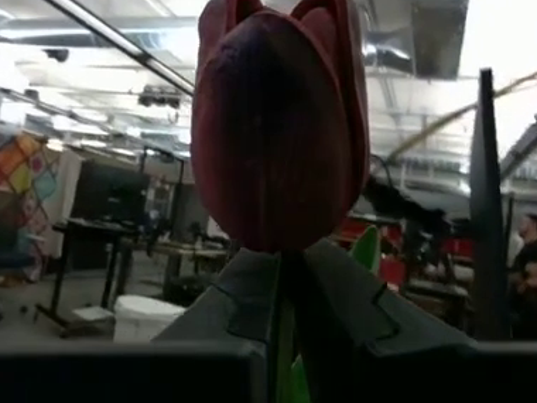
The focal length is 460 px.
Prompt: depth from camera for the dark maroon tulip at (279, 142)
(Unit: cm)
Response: 7.2 cm.

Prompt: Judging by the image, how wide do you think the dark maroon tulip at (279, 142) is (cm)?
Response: 3.0 cm.

